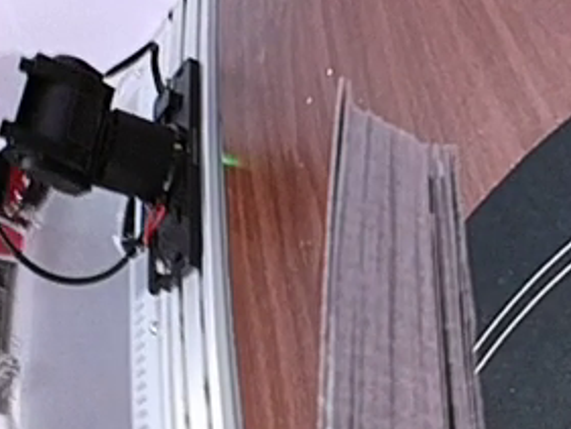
The depth of the point at (x=212, y=59) is 0.564 m.
The estimated depth of the point at (x=354, y=263) from the camera is 0.085 m.
From the lens, the point at (x=27, y=366) is about 0.809 m away.
Looking through the camera, the point at (x=104, y=265) is about 0.645 m away.
Measured from the camera, the point at (x=7, y=383) is 0.867 m away.
Looking through the camera, the point at (x=230, y=249) is about 0.454 m away.
In this image, the depth of the point at (x=297, y=184) is roughly 0.407 m.
